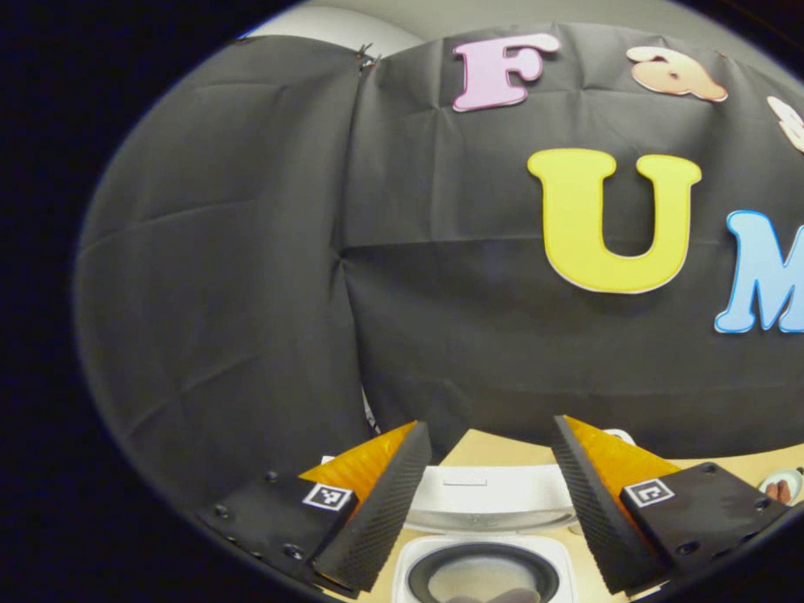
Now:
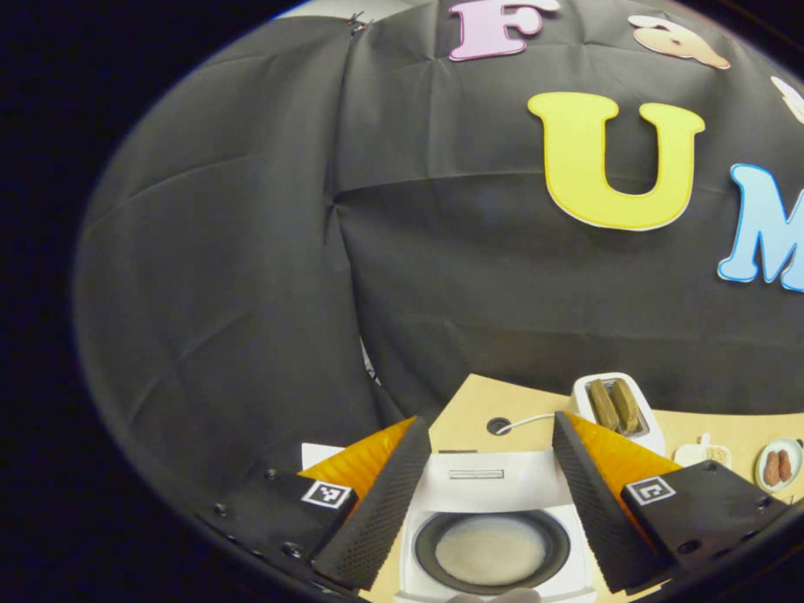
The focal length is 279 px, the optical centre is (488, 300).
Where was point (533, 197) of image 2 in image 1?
[533, 262]
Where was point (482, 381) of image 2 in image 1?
[481, 435]
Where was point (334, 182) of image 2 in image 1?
[341, 236]
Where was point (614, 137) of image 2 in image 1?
[611, 196]
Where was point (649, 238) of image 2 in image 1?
[646, 298]
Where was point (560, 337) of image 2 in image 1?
[558, 396]
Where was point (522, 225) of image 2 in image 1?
[522, 289]
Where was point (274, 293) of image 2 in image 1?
[279, 341]
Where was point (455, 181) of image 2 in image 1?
[457, 244]
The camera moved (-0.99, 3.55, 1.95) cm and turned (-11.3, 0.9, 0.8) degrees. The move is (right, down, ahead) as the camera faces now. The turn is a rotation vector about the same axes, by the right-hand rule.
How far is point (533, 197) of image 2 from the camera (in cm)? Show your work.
Same point in image 1: (533, 262)
Lens distortion: too large to triangulate
Depth by eye ≈ 54.7 cm
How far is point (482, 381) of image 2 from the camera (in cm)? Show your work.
Same point in image 1: (481, 435)
Lens distortion: too large to triangulate
Depth by eye ≈ 73.3 cm
